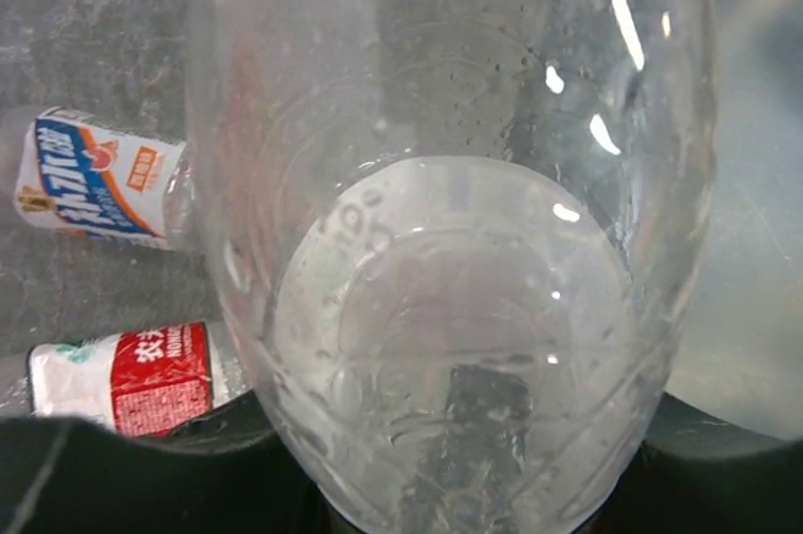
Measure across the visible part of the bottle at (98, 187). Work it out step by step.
Real size ≈ 6.3 cm
Edges: (90, 236), (109, 123)
Size in the image = √((109 - 90)² + (236 - 123)²) = 115 px
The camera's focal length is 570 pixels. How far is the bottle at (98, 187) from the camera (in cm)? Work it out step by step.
Depth = focal length · real size / size in the image = 570 · 6.3 / 115 = 31.2 cm
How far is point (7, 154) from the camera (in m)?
0.282
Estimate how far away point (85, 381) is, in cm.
27.9
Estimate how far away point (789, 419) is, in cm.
48.5
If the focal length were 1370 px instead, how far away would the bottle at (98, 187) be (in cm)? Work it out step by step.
Depth = focal length · real size / size in the image = 1370 · 6.3 / 115 = 75.1 cm
